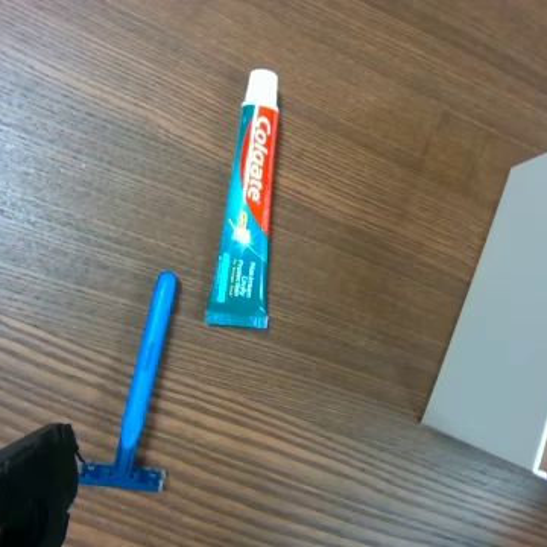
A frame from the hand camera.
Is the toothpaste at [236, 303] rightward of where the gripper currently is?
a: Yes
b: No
b
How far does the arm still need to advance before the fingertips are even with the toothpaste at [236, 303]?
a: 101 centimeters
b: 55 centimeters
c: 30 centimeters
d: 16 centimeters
d
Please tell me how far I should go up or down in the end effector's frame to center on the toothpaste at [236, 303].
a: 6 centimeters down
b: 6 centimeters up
a
